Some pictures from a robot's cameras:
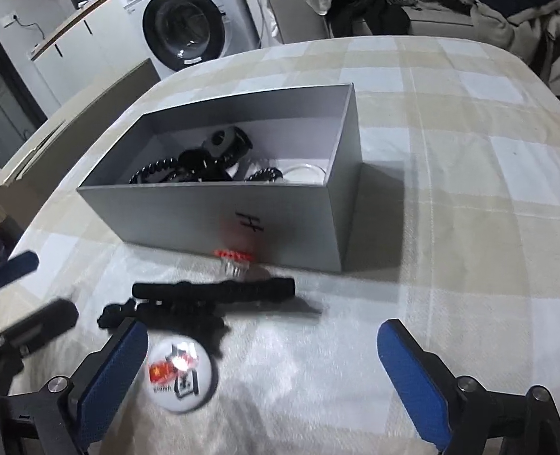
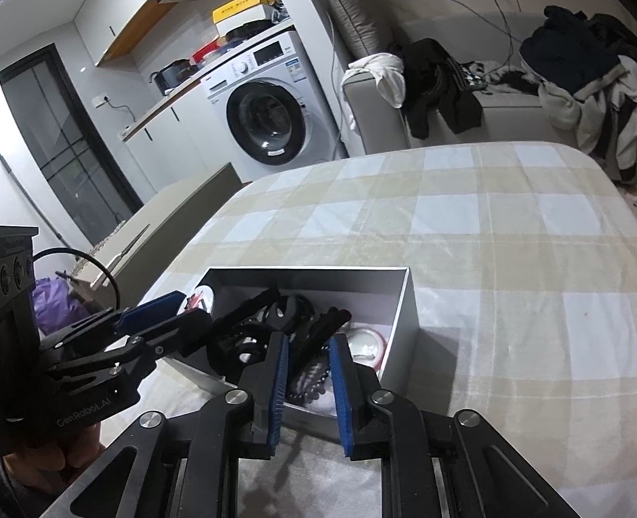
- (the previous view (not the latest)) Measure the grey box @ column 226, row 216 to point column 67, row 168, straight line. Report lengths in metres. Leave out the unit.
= 0.469
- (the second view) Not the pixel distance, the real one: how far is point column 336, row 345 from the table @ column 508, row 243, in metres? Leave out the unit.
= 0.214
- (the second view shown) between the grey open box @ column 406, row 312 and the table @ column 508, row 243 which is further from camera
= table
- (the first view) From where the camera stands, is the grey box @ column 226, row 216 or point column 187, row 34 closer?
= grey box @ column 226, row 216
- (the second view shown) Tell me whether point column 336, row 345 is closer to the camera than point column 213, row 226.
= Yes.
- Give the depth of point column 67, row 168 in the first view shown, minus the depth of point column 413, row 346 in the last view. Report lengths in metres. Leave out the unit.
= 0.247
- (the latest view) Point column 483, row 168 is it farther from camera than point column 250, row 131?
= No.
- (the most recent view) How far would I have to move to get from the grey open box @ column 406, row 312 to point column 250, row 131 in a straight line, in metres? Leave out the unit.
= 1.502
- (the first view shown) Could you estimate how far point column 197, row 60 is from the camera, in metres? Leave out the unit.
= 1.233
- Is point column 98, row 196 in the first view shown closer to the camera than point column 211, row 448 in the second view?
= No.
